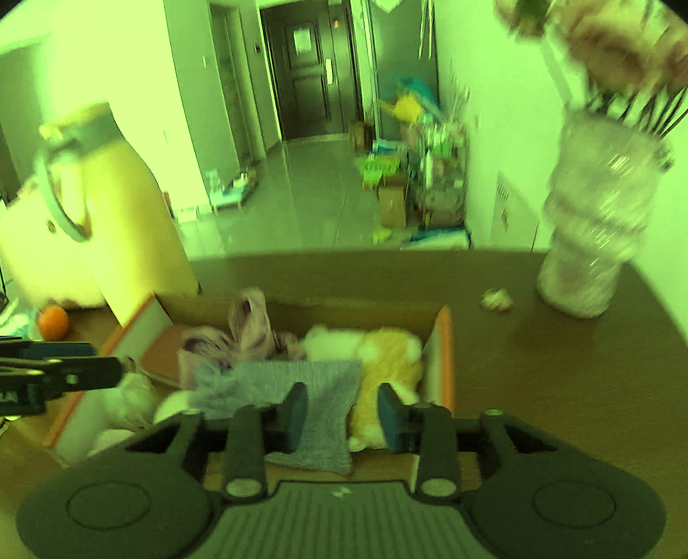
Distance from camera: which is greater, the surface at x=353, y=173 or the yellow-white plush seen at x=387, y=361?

the surface at x=353, y=173

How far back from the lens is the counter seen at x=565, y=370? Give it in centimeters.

28.1 centimetres

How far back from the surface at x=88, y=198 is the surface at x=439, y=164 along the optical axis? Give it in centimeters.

147.8 centimetres

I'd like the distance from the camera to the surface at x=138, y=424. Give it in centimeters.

24.3 centimetres

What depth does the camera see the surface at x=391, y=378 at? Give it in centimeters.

24.2 centimetres

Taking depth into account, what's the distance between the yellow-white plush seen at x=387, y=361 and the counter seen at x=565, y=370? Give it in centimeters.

20.2 centimetres

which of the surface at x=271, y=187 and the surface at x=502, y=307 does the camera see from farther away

the surface at x=271, y=187

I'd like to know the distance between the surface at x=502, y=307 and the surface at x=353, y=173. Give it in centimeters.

288.1 centimetres

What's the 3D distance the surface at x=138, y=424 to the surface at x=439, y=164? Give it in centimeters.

186.2 centimetres

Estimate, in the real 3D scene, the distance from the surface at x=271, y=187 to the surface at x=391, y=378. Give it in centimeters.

308.1 centimetres

